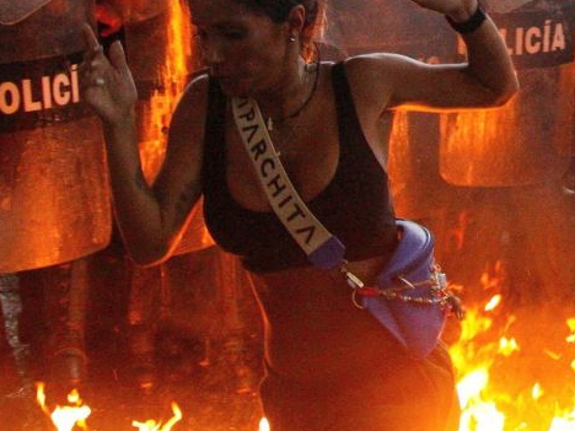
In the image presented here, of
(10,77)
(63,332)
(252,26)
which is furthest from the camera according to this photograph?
(63,332)

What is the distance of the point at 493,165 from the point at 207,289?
4.76ft

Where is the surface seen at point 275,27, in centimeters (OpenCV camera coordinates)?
(-3, -41, 275)

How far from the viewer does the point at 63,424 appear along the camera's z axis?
16.9 ft

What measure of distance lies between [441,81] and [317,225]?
0.49 metres

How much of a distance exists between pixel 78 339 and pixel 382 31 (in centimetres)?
189

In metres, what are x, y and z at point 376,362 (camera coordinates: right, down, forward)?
(0.20, 0.33, 2.79)

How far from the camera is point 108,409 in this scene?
546cm

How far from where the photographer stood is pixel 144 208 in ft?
8.95

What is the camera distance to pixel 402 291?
280 centimetres

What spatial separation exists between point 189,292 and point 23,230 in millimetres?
1444

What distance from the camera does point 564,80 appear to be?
19.2ft

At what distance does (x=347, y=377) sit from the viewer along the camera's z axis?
278 cm

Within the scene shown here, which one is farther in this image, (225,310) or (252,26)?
(225,310)

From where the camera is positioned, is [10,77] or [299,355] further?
[10,77]

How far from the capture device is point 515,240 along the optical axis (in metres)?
6.60

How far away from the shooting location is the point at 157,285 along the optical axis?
5.87m

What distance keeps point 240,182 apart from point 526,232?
396cm

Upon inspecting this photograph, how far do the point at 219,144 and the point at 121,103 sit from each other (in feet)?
0.87

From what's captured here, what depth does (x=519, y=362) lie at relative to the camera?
19.0 ft

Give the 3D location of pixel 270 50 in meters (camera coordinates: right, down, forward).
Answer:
(-0.04, -0.36, 2.75)

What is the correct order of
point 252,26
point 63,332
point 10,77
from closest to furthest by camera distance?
point 252,26
point 10,77
point 63,332

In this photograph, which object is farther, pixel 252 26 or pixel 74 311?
pixel 74 311
